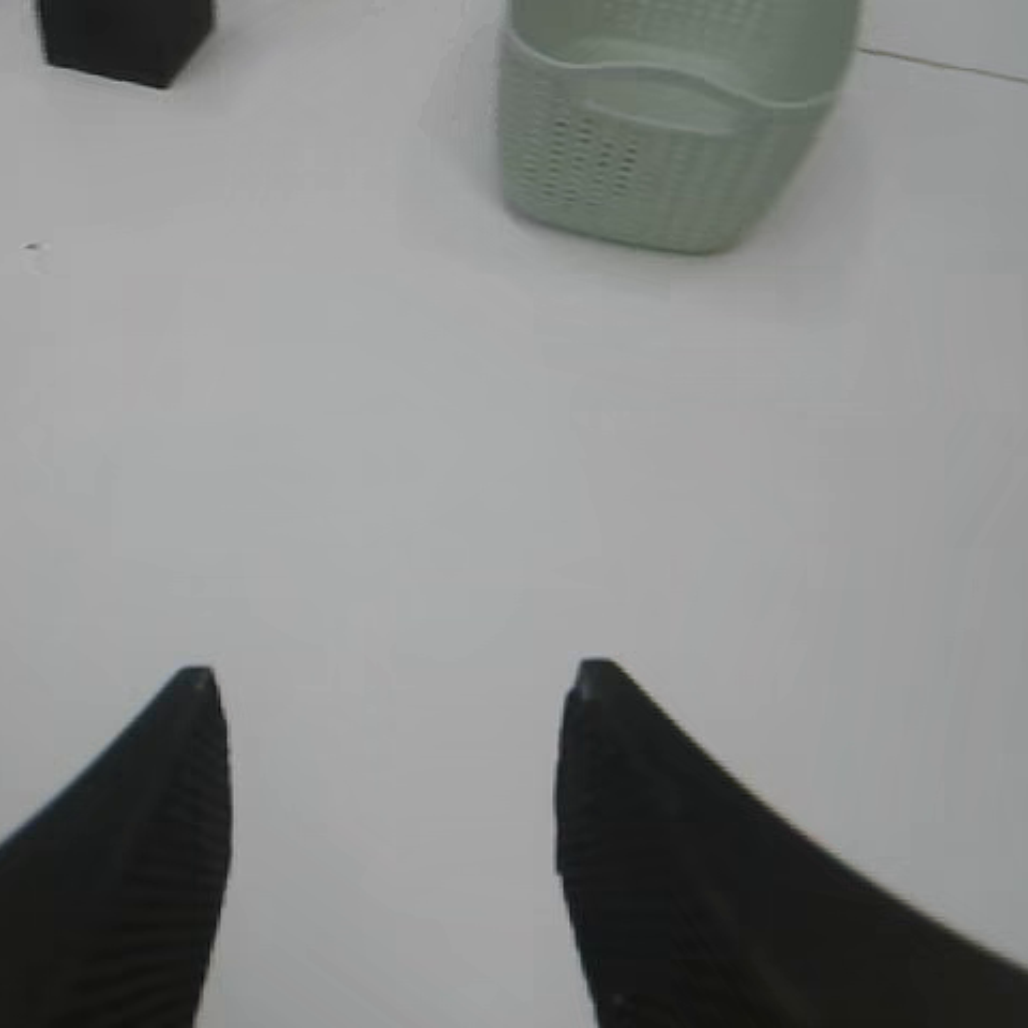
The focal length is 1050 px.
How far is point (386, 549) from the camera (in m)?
0.40
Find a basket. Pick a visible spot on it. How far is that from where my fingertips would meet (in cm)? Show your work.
Where the fingertips would meet: pixel (390, 694), depth ~ 12.1 cm
Basket: pixel (675, 121), depth ~ 45.0 cm
Forward = object depth - fingertip depth = 45.0 - 12.1 = 32.9 cm
Right of the fingertips ~ 11.8 cm
Down from the fingertips ~ -17.6 cm
Distance = sqrt(forward**2 + right**2 + down**2) = sqrt(32.9**2 + 11.8**2 + (-17.6)**2) = 39.1 cm
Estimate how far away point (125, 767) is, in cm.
9.2
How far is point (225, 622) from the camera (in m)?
0.38
